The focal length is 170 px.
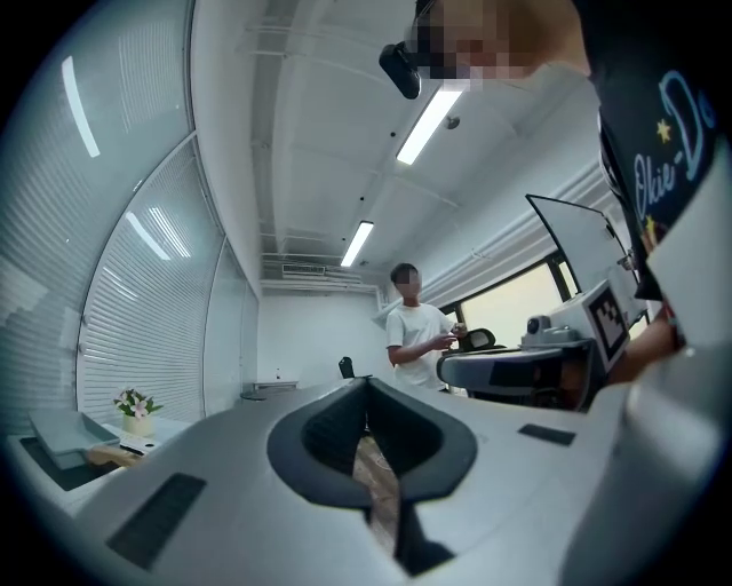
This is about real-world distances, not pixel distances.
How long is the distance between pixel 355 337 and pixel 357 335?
6.8 centimetres

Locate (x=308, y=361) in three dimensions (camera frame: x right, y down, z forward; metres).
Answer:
(-1.224, 1.438, 3.457)

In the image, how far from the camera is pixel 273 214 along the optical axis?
252.4cm

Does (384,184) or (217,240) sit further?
(384,184)

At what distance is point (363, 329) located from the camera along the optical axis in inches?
168.80

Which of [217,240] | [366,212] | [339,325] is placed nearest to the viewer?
[217,240]

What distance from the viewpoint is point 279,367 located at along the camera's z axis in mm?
3156

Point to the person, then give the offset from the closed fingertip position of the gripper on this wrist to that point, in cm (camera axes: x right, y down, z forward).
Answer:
(411, 333), offset (32.1, 23.5, 110.2)

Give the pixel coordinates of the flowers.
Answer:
(135, 404)

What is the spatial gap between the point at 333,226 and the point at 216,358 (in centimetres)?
281.2

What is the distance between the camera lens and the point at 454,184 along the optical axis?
7.828 ft

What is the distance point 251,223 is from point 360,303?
311.1 centimetres

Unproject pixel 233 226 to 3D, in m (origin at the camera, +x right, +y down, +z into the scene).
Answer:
(-1.549, -0.799, 1.671)

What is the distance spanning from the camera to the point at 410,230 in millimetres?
3328

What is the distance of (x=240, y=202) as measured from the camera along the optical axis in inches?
69.11

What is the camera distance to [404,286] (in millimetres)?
1233

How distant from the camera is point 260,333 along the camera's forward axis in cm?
326.1

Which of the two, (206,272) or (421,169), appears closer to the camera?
(206,272)

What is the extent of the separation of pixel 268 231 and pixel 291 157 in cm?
167.6
